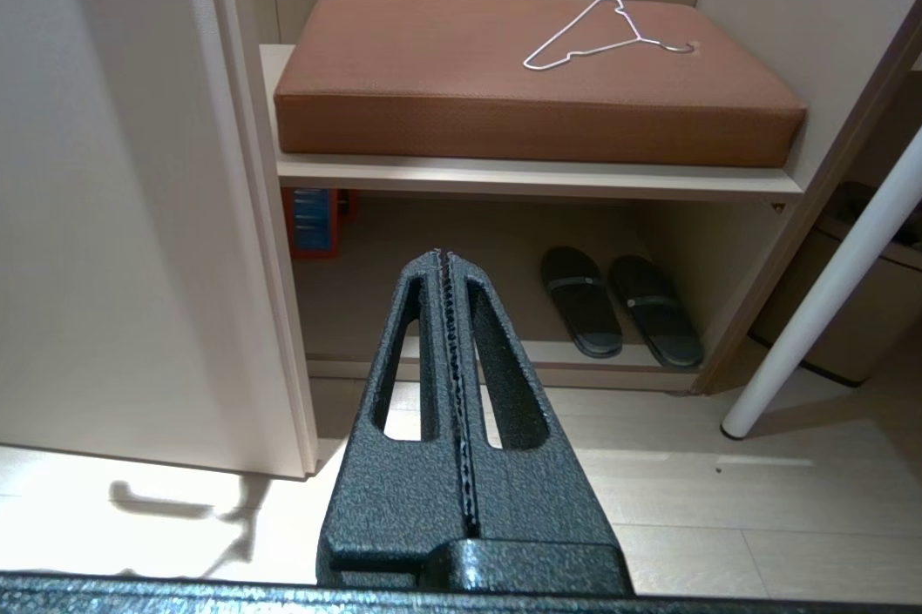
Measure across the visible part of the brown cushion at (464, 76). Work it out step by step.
Actual span ≈ 67.9 cm
Endpoints: (283, 71), (787, 87)
Apparent span = √((787 − 283)² + (87 − 71)²) = 504 px
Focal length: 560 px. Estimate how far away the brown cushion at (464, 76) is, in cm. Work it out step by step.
Depth = focal length × actual span ÷ apparent span = 560 × 67.9 ÷ 504 = 75.4 cm
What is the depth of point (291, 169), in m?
0.755
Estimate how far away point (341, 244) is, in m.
1.217
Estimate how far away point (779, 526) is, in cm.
84.6
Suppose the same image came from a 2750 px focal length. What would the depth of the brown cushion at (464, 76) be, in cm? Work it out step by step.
Depth = focal length × actual span ÷ apparent span = 2750 × 67.9 ÷ 504 = 370.5 cm
